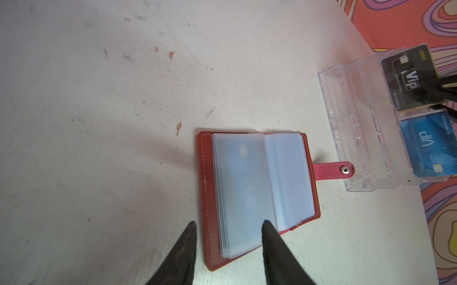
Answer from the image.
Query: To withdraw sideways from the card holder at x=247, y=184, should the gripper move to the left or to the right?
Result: left
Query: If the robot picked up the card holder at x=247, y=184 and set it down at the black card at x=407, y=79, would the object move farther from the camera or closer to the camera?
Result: farther
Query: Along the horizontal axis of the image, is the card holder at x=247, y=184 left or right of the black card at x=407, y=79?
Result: left
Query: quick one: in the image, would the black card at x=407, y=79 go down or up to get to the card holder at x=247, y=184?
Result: down
